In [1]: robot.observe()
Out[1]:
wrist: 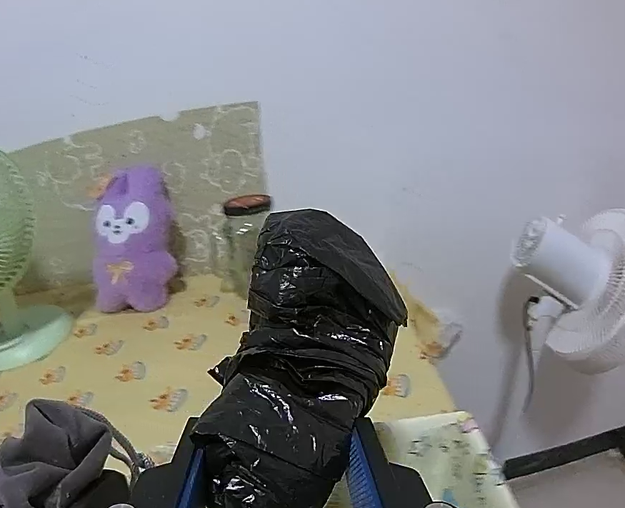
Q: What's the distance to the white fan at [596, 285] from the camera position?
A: 0.600 meters
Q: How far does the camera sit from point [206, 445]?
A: 0.097 meters
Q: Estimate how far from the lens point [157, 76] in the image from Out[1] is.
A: 0.626 meters
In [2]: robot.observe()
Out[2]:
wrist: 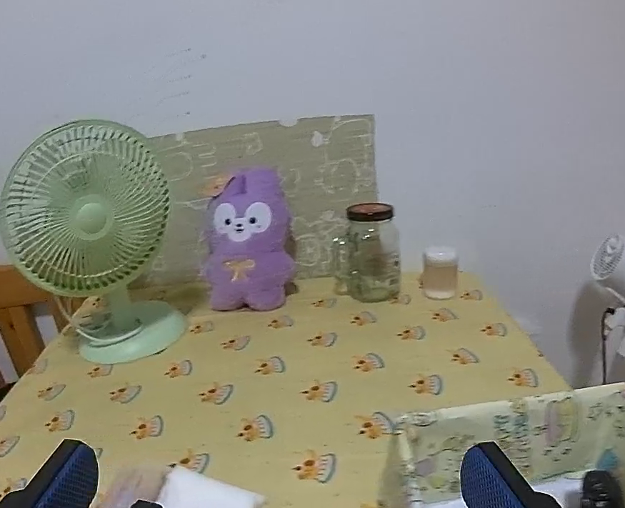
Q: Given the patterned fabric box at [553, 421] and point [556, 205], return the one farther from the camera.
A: point [556, 205]
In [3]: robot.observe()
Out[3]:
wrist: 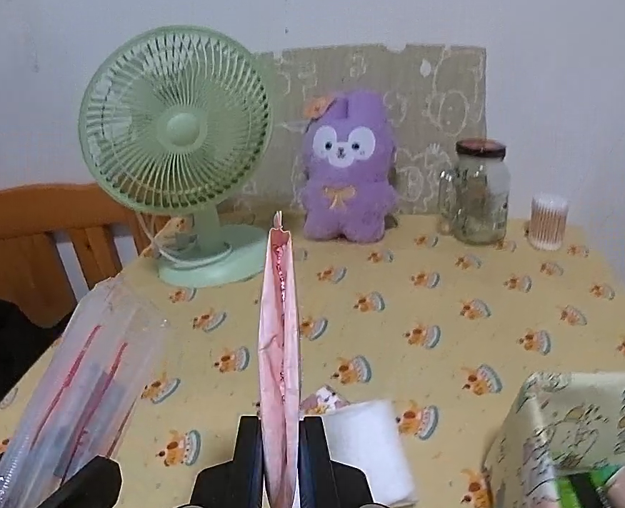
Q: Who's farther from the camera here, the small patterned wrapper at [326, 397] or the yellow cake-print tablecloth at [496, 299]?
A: the yellow cake-print tablecloth
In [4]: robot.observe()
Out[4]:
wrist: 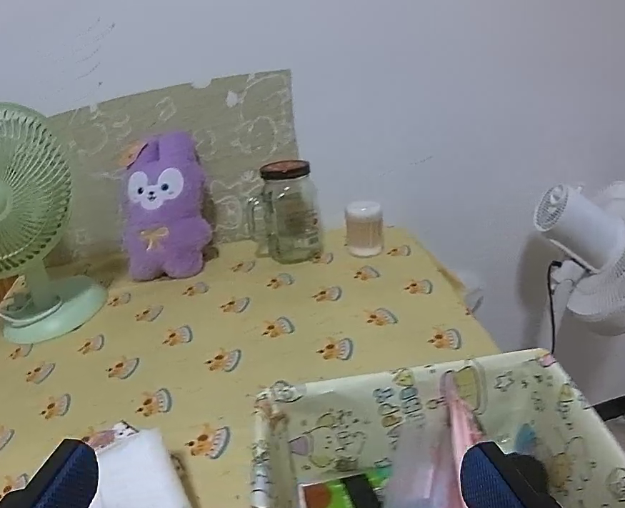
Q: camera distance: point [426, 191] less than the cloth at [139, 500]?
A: no
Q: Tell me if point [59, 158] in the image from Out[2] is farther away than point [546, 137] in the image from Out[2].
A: no
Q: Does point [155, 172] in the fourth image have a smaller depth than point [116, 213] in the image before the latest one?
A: yes
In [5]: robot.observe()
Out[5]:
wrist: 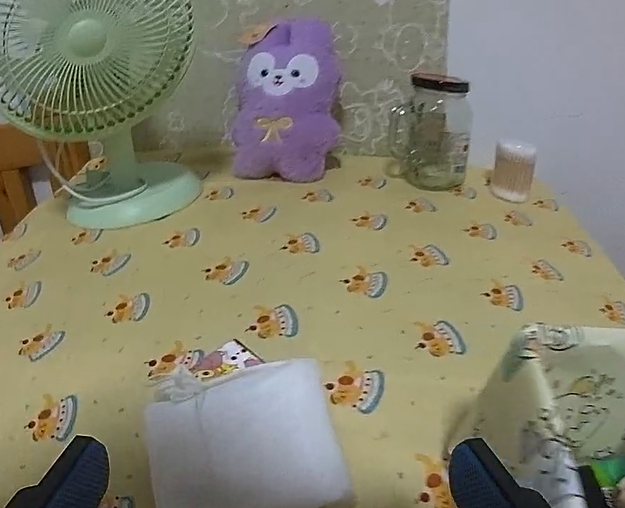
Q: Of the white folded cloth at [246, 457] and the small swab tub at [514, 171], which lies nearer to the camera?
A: the white folded cloth
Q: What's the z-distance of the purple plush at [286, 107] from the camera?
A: 0.515 meters
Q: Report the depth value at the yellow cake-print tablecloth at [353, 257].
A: 0.390 meters
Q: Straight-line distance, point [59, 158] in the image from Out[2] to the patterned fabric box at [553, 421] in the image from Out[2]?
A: 0.535 meters
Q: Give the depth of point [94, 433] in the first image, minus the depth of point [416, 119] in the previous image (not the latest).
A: -0.595 meters
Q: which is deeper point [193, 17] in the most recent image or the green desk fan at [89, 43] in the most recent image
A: point [193, 17] in the most recent image
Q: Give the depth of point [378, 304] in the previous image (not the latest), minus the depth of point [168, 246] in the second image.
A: -0.233 meters
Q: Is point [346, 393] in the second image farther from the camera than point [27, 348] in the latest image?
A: yes
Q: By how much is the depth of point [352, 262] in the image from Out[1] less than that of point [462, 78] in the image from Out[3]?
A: 0.481 meters
